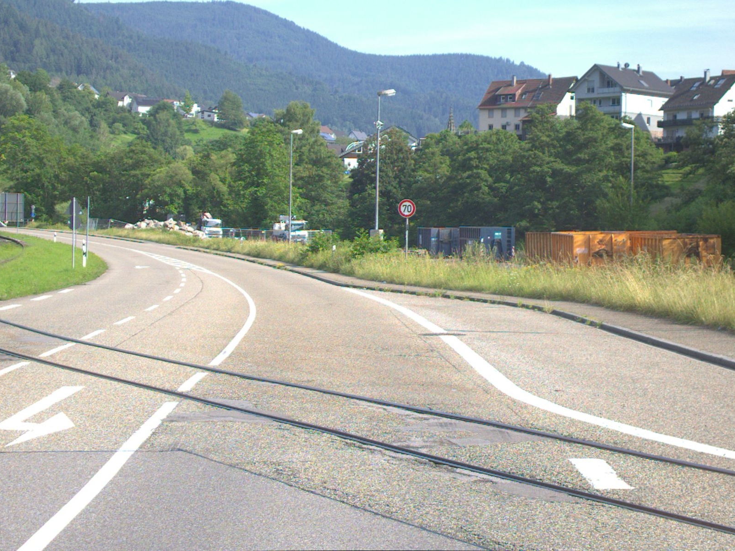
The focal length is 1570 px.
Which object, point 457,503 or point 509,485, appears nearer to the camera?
point 457,503

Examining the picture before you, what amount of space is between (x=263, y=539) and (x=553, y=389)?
842 cm

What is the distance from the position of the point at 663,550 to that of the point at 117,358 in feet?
42.5

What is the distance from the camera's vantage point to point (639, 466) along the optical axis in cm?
1051

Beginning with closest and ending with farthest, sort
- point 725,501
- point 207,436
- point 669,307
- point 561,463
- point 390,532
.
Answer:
point 390,532
point 725,501
point 561,463
point 207,436
point 669,307

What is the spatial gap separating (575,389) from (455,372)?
2.43 meters

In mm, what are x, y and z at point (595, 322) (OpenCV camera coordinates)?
(4208, 860, 29047)

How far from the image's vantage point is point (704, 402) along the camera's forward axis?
14676 mm

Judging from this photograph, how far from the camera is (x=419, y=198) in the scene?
170 ft

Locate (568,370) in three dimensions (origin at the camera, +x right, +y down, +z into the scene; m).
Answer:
(2.37, 1.11, 18.48)

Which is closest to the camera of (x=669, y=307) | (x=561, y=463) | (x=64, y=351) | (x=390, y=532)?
(x=390, y=532)

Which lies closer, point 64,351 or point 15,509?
point 15,509

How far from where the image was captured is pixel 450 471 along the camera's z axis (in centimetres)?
1020

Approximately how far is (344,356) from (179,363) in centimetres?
243

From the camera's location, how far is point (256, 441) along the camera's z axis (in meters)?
11.4

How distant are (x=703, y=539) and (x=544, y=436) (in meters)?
4.13

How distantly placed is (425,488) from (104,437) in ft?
10.3

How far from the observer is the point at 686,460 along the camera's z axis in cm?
1087

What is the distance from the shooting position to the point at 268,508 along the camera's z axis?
8.72 meters

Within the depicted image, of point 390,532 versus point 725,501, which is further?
point 725,501

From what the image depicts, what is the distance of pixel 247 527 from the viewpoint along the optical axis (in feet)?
26.4

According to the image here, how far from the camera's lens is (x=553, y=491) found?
946 cm

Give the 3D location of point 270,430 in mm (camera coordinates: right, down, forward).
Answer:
(-745, 1190, 12154)
